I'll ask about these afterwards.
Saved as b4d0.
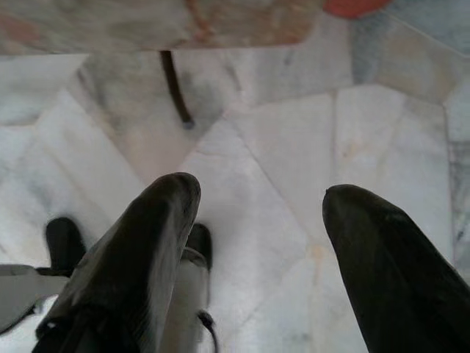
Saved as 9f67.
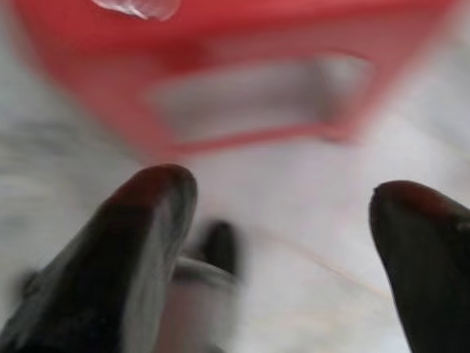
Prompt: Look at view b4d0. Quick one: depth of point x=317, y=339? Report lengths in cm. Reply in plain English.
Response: The depth at point x=317, y=339 is 62.9 cm.

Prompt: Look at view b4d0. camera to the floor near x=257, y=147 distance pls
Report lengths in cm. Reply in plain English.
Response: The camera sees the floor near x=257, y=147 at a depth of 63.6 cm.

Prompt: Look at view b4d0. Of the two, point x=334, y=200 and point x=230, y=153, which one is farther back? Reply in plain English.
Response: In terms of distance to the camera, between point x=334, y=200 and point x=230, y=153 the larger belongs to point x=230, y=153.

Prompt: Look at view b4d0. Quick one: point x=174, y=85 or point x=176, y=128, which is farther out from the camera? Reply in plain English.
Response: In terms of distance to the camera, between point x=176, y=128 and point x=174, y=85 the larger belongs to point x=176, y=128.

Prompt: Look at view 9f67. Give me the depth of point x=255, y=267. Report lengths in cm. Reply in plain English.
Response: Looking through the camera, point x=255, y=267 is about 62.0 cm away.

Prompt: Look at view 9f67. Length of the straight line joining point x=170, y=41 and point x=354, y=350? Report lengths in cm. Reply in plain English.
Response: distance from point x=170, y=41 to point x=354, y=350 is roughly 56.0 cm

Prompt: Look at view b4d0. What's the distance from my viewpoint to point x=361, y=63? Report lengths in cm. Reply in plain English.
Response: The distance from the camera to point x=361, y=63 comes out to 63.2 cm.

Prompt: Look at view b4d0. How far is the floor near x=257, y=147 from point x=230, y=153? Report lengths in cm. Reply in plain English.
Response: The real-world distance between the floor near x=257, y=147 and point x=230, y=153 is approximately 6.0 cm.

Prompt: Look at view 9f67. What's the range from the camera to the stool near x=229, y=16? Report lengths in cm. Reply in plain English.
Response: The depth at the stool near x=229, y=16 is 20.7 cm.

